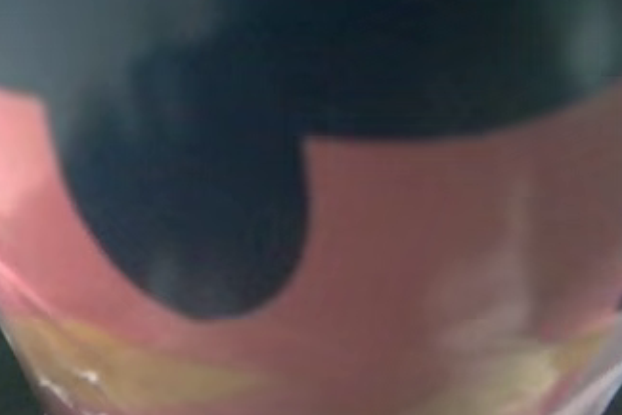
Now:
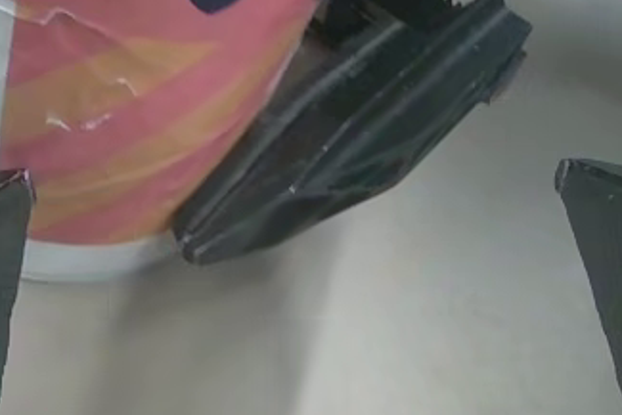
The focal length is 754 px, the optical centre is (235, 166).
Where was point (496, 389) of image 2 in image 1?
out of view
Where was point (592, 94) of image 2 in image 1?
out of view
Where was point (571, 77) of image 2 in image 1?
out of view
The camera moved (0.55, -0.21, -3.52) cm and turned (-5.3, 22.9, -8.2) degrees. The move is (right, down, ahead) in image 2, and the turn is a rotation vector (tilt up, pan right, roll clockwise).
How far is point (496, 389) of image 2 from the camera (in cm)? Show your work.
In image 1: out of view, so can't triangulate
Depth ≈ 14.0 cm
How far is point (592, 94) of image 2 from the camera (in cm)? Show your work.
In image 1: out of view, so can't triangulate
Depth ≈ 22.6 cm
